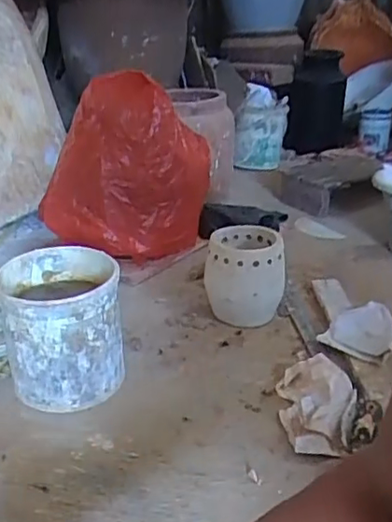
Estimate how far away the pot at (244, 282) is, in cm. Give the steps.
Opposite edges: (244, 225), (244, 328)
True size: about 18.2 cm
Size in the image = 328 - 225 = 103 px
Focal length: about 590 px
Distance = focal length * true size / size in the image = 590 * 18.2 / 103 = 104.3 cm
